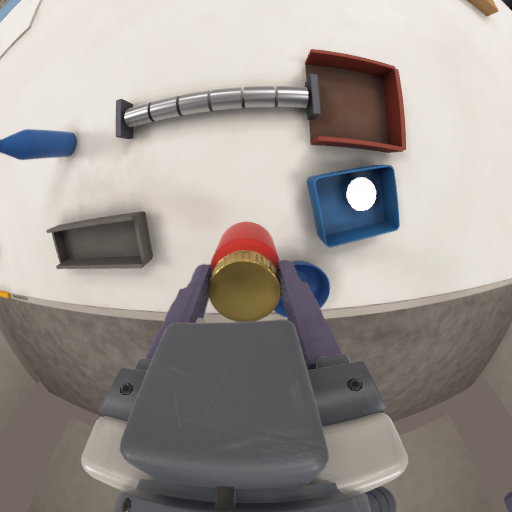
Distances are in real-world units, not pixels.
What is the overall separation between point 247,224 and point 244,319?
0.318 ft

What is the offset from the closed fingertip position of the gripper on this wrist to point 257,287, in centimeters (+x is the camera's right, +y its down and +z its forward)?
(1.0, 0.9, -2.1)

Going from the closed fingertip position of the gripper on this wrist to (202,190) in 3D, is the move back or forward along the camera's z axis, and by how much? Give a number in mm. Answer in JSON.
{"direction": "forward", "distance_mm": 182}

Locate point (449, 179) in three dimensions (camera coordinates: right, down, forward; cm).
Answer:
(41.9, -16.6, 32.2)

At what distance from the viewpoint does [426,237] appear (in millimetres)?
371

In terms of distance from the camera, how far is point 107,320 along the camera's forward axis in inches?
59.18

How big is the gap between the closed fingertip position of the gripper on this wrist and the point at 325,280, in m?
0.230

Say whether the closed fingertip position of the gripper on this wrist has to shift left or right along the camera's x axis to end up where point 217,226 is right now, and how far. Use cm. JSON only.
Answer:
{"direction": "left", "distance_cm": 5.8}

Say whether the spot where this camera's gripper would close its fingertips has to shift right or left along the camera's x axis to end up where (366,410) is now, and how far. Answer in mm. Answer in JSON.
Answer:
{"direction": "right", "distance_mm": 37}

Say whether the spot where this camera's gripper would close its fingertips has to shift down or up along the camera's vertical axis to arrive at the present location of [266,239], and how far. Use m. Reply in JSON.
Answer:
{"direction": "up", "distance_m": 0.027}

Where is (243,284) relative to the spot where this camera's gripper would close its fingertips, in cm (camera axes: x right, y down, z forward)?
(0.0, 0.7, -2.2)

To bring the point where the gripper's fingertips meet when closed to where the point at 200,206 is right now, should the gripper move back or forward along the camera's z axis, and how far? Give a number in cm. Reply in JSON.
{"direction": "forward", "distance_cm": 19.2}

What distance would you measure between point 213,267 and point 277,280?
5.5cm

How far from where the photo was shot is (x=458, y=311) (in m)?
1.460

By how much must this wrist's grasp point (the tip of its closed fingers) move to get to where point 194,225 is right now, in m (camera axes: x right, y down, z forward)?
(-0.099, -0.066, 0.204)

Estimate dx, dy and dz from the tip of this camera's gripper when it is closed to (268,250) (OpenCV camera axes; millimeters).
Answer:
(18, -17, 1)

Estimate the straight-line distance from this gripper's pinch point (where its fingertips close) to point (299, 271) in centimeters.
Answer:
24.4

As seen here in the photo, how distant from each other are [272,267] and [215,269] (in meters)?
0.040

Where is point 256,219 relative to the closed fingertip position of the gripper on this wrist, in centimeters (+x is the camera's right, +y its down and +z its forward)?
(1.0, -7.4, 20.0)

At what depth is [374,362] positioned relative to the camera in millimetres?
1639
